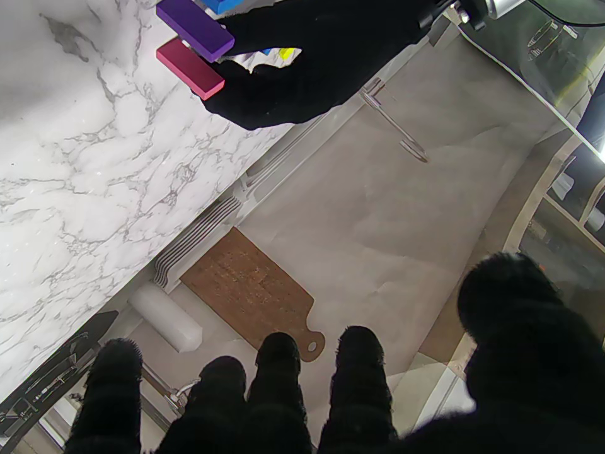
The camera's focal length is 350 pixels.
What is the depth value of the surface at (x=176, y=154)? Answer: 367 millimetres
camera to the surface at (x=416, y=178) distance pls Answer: 941 millimetres
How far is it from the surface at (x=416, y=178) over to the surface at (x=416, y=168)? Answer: 31 millimetres
